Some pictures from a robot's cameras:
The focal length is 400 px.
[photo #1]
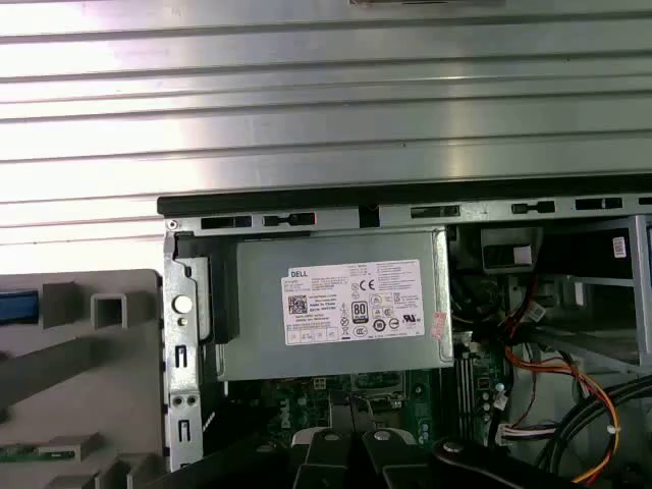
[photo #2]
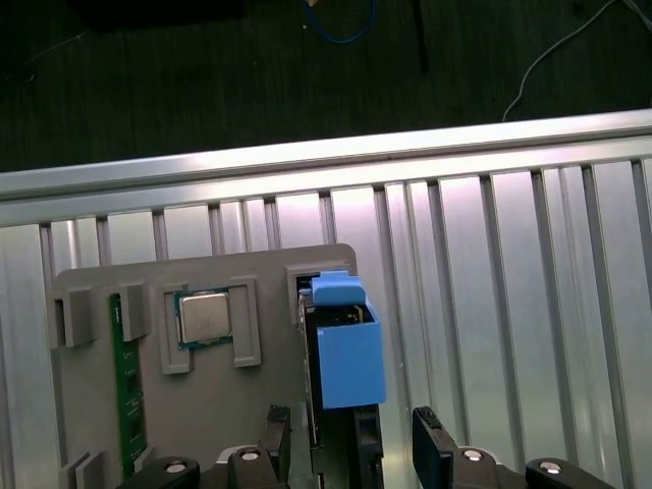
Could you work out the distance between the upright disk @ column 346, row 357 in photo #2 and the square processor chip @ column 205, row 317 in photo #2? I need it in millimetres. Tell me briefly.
It comes to 163 millimeters.
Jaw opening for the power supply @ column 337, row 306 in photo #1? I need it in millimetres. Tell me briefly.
Maybe 76 millimeters.
